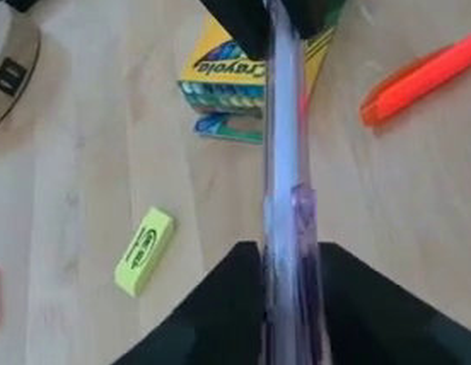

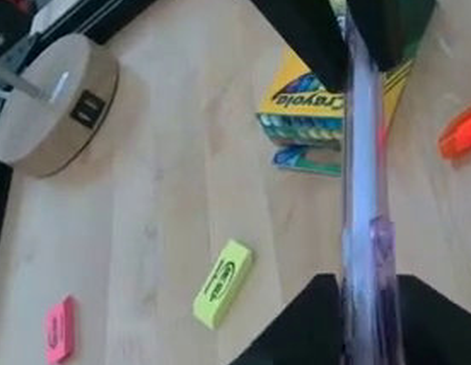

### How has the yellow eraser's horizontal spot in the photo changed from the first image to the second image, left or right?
right

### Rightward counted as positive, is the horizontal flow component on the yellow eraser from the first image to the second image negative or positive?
positive

